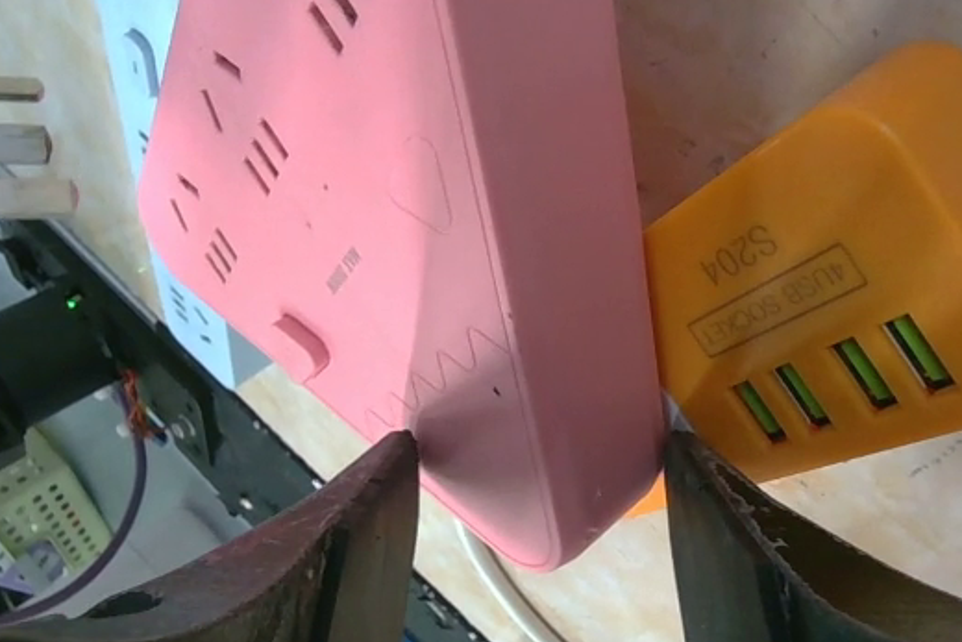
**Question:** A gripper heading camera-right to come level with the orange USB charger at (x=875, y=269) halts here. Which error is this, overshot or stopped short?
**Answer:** stopped short

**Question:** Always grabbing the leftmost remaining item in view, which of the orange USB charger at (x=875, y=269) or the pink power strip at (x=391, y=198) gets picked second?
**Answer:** the orange USB charger

